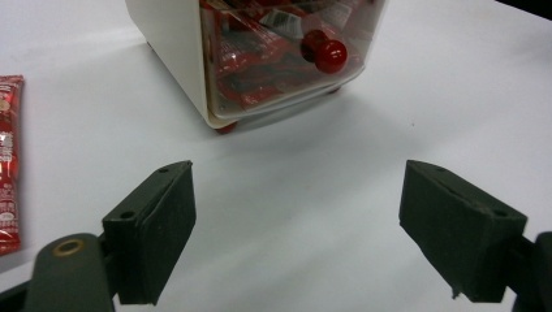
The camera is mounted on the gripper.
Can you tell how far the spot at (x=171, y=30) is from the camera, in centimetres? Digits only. 15.3
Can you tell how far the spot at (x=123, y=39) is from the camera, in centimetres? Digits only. 25.3
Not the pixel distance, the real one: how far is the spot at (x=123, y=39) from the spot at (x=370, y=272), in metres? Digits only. 0.271
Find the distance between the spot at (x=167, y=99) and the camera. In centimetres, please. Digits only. 20.1
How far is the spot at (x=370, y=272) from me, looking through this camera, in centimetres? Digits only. 12.9
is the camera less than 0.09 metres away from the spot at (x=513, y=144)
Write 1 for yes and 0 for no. 0
